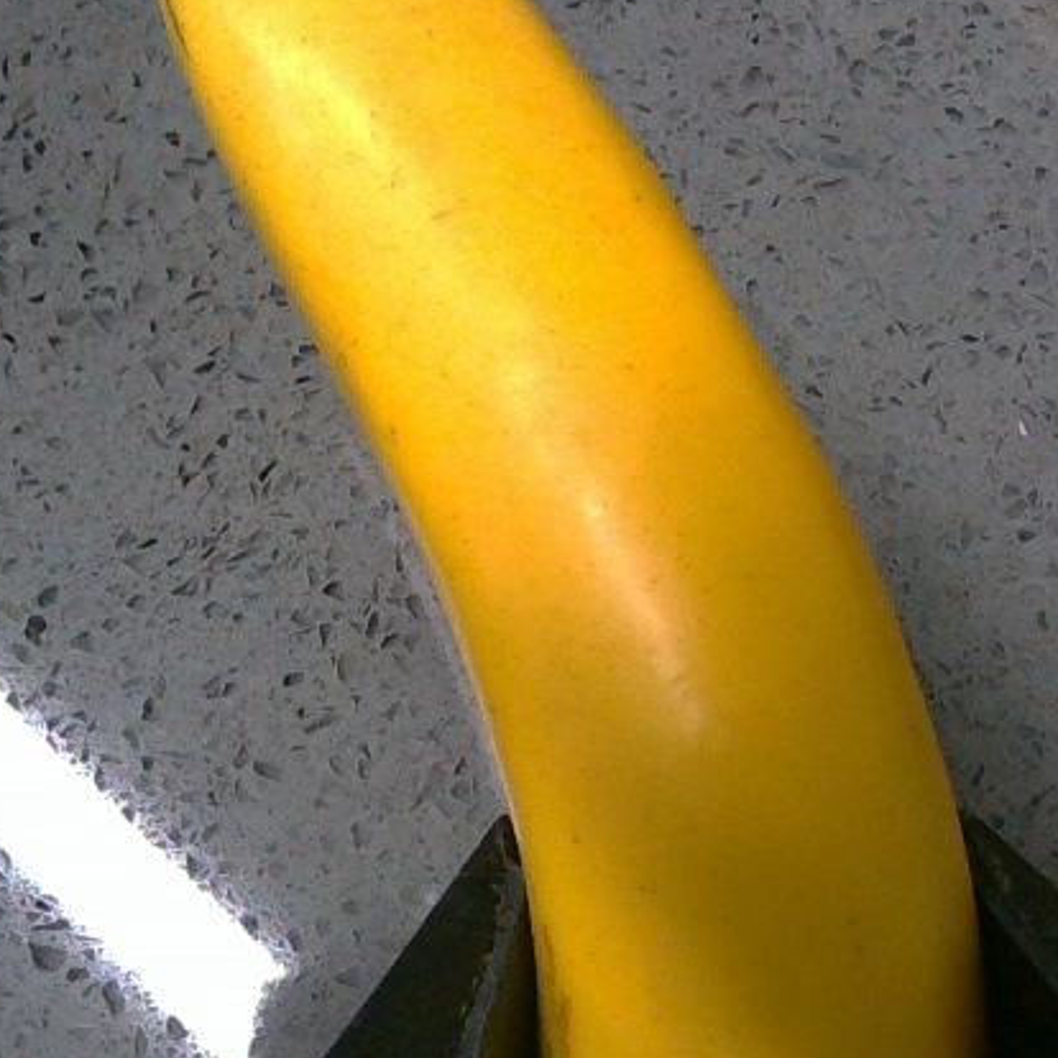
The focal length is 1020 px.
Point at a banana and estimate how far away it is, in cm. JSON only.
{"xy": [663, 596], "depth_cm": 6.9}
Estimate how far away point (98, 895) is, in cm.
10.7
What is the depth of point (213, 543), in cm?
11.7
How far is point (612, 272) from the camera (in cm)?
7.4
